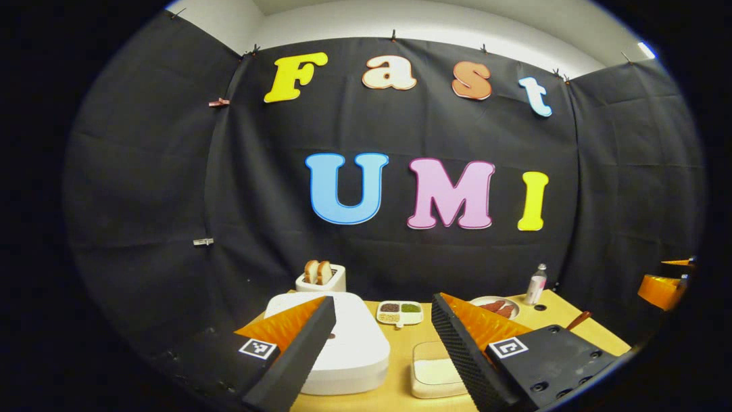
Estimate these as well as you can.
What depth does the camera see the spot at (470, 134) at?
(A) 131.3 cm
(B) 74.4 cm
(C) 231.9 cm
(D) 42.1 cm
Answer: (B)
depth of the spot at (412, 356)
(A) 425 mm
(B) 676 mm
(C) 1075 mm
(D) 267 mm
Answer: (A)
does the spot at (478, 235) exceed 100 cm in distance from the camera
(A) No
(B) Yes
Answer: (A)
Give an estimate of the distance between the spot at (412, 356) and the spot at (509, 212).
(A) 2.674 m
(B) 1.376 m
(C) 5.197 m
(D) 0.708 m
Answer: (D)
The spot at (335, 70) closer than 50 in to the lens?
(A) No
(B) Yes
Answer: (B)
